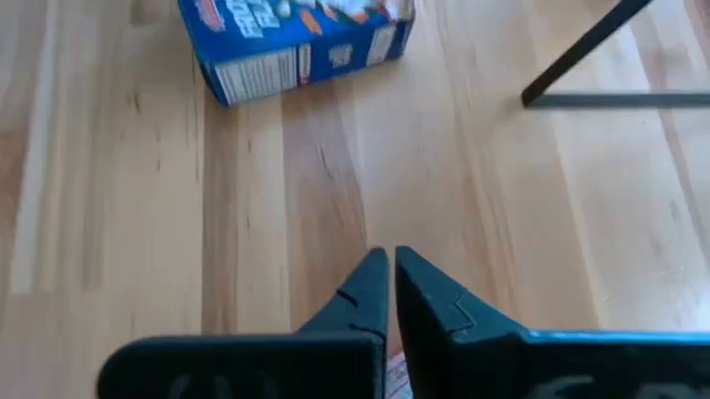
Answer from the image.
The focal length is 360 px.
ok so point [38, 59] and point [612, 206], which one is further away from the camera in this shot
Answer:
Probably point [612, 206].
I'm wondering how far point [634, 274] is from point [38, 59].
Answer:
About 37.3 centimeters apart.
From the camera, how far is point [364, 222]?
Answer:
I'd say 20.5 centimeters.
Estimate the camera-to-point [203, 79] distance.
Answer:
Around 21.1 centimeters.
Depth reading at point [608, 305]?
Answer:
Its depth is about 21.5 centimeters.
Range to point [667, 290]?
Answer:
I'd estimate 22.4 centimeters.
